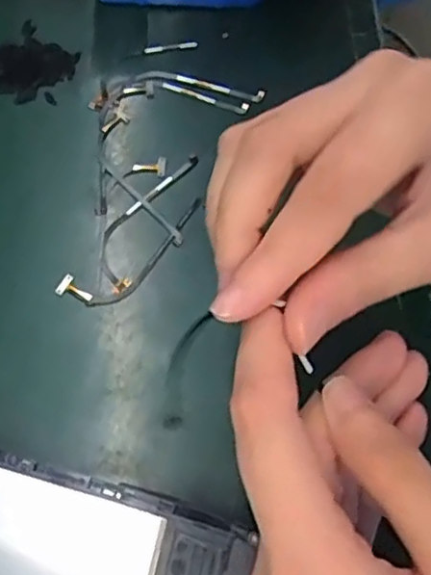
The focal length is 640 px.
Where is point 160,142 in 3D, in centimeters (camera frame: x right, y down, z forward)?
(-3.0, -8.0, 34.3)

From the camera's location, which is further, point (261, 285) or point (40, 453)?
point (40, 453)

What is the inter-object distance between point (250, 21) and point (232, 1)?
1.6 centimetres

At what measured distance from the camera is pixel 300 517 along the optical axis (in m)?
0.15

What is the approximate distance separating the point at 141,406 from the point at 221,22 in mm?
228

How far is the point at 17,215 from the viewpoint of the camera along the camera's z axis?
33.1 cm

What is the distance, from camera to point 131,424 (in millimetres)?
295

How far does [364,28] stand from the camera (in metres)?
0.39

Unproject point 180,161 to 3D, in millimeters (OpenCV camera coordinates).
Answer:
(-19, -68, 340)

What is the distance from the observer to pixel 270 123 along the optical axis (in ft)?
0.58

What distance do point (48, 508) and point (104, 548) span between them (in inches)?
1.07

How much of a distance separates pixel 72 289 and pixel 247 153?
162mm

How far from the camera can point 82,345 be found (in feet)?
1.01

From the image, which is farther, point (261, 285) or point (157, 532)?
point (157, 532)

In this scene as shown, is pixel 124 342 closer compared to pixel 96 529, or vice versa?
pixel 96 529

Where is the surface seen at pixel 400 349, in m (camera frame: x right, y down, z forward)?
(0.054, 0.017, 0.201)

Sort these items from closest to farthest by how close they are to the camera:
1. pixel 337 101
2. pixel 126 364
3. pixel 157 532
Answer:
pixel 337 101, pixel 157 532, pixel 126 364

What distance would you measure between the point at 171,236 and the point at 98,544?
14.2cm

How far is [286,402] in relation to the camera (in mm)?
160

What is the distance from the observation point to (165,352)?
1.005 feet

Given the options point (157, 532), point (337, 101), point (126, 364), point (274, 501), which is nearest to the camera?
point (274, 501)

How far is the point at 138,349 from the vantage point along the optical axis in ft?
1.01

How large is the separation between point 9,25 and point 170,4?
0.10m
